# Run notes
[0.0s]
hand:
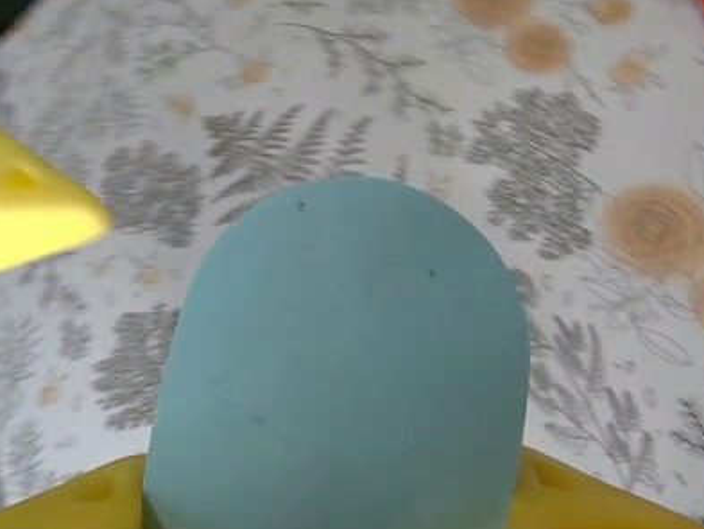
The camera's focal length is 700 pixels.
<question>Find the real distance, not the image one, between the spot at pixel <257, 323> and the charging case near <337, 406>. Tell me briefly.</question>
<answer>Roughly 0.012 metres in a straight line.</answer>
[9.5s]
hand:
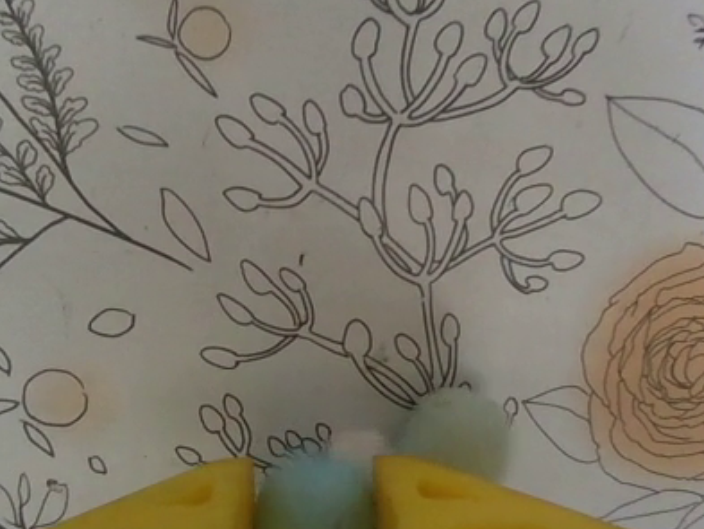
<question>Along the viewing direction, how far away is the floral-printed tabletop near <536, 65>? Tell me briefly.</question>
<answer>Roughly 0.098 metres from the viewpoint.</answer>
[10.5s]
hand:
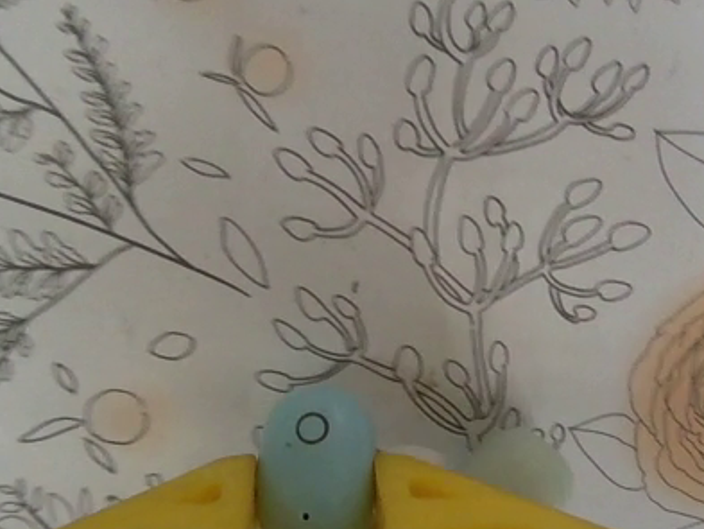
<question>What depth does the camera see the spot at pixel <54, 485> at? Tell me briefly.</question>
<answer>Somewhere near 0.104 metres.</answer>
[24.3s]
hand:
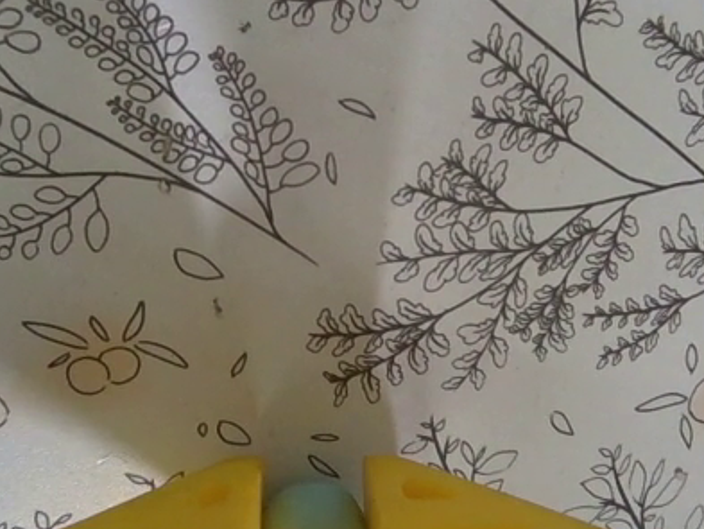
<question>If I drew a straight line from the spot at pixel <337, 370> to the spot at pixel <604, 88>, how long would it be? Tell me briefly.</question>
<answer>I'd say 0.052 metres.</answer>
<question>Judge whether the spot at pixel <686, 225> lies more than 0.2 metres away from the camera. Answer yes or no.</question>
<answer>No</answer>
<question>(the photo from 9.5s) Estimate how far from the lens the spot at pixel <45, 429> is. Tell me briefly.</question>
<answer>The camera is 0.098 metres from the spot at pixel <45, 429>.</answer>
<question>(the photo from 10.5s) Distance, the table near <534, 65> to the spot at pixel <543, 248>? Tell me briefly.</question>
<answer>0.026 metres</answer>
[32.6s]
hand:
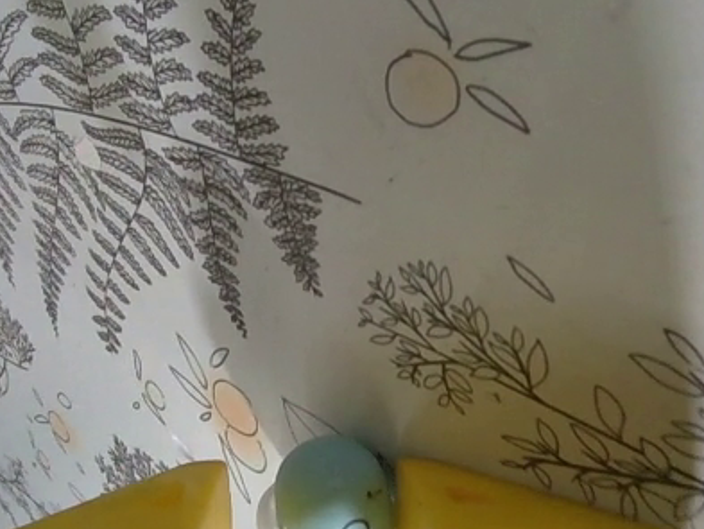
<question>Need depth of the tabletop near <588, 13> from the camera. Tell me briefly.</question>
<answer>The depth is 0.057 metres.</answer>
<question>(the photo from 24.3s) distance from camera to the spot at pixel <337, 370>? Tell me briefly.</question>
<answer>0.095 metres from the camera.</answer>
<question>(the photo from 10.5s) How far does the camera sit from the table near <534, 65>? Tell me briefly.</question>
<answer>Somewhere near 0.099 metres.</answer>
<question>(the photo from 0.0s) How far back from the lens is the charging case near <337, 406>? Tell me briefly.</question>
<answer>Maybe 0.074 metres.</answer>
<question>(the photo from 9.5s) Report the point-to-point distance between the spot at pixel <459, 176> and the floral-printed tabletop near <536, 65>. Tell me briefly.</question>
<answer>Estimated: 0.019 metres.</answer>
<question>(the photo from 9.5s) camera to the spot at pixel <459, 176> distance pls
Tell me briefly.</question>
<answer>About 0.099 metres.</answer>
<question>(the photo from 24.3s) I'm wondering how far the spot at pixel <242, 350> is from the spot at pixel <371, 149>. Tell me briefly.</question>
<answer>That's roughly 0.030 metres.</answer>
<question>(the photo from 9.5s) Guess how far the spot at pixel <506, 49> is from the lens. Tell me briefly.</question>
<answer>Depth: 0.096 metres.</answer>
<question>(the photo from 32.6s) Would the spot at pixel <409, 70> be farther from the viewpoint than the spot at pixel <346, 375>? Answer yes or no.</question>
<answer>No</answer>
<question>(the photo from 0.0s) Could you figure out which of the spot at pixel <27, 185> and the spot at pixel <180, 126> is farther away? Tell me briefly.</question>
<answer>Probably the spot at pixel <180, 126>.</answer>
